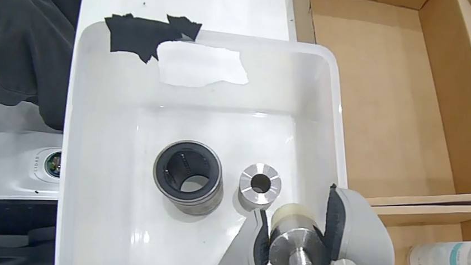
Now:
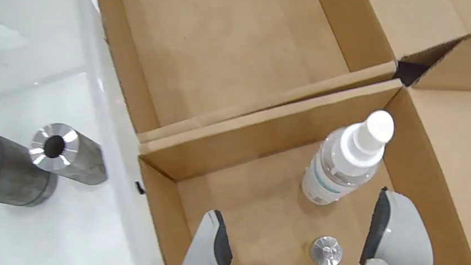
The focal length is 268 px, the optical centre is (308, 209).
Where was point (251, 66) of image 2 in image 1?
[387, 151]
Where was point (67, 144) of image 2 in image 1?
[272, 185]
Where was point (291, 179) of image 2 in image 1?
[401, 249]
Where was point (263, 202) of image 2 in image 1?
hidden
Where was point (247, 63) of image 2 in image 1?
[385, 148]
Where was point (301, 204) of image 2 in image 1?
out of view
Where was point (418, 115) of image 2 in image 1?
out of view
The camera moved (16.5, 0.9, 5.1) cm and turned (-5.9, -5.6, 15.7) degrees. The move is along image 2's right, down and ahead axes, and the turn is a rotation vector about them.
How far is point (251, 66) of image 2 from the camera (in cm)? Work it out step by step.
Same point in image 1: (387, 151)
Lens distortion: small
Without the rotation = (387, 151) rotated by (5.9, 5.6, -15.7) degrees = (395, 95)
Parallax in x = 395 - 251 = 144 px
Pixels from centre = 395 - 308 = 87 px
Depth = (focal length × move right - pixels from centre × move ahead) / parallax = (268 × 16.5 - 87 × 5.1) / 144 = (4422 - 443.7) / 144 = 3978.3 / 144 = 27.6 cm
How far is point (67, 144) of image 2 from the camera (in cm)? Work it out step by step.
Same point in image 1: (272, 185)
Lens distortion: too large to triangulate
Depth ≈ 19.5 cm
